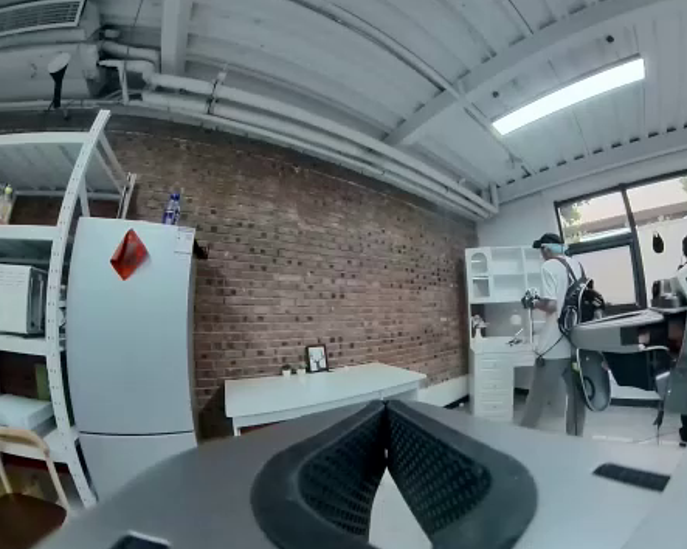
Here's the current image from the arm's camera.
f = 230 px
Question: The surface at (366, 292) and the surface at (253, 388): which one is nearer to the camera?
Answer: Of the surface at (366, 292) and the surface at (253, 388), the one in front from the camera's view is the surface at (253, 388).

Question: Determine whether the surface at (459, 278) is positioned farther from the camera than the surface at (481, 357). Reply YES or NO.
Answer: YES

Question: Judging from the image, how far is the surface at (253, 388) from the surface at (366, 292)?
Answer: Measured in 3D, the distance from the surface at (253, 388) to the surface at (366, 292) is 1.19 m.

